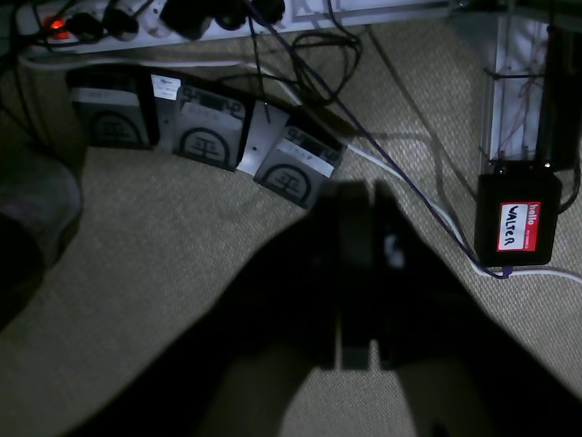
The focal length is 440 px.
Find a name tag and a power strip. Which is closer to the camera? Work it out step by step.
Name tag: at (518, 228), depth: about 56.1 cm
Power strip: at (146, 22), depth: about 45.8 cm
Comparison: 45.8 < 56.1
Closer to the camera: power strip
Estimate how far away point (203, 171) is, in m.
0.631
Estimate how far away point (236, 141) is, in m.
0.578
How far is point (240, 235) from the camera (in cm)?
67.9
